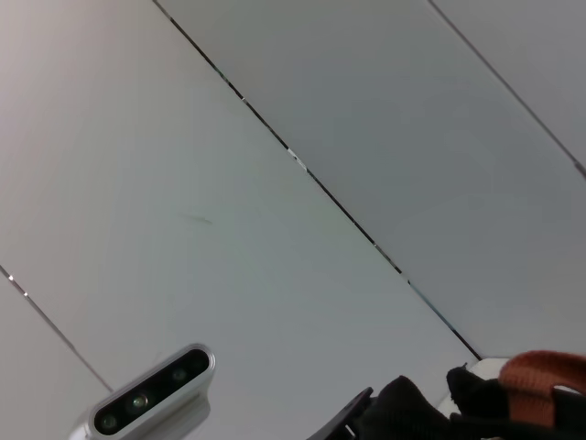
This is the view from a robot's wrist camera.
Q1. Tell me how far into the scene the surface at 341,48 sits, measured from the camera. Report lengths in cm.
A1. 62.5 cm

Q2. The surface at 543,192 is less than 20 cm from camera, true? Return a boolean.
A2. false

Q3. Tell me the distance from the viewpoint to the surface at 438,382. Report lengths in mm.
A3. 837 mm

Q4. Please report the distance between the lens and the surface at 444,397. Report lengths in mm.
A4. 828 mm

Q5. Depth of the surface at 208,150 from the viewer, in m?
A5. 0.828 m

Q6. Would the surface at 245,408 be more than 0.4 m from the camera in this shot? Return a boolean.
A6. true

